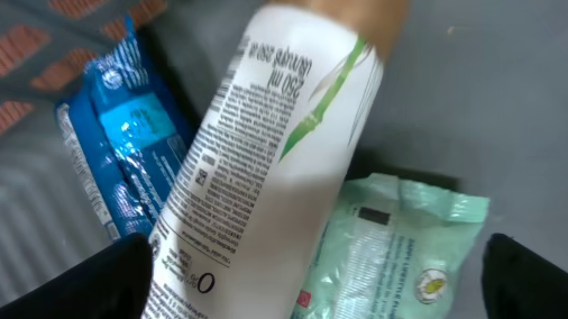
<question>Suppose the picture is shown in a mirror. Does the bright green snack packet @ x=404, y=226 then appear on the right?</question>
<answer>No.</answer>
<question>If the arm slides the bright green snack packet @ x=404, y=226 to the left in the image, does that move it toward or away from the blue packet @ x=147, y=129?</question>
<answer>Toward.</answer>
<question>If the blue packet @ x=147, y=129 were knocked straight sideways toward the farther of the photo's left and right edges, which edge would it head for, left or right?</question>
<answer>Right.</answer>
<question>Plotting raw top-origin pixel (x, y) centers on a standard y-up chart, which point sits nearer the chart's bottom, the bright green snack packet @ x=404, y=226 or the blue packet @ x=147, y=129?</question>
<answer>The blue packet.</answer>
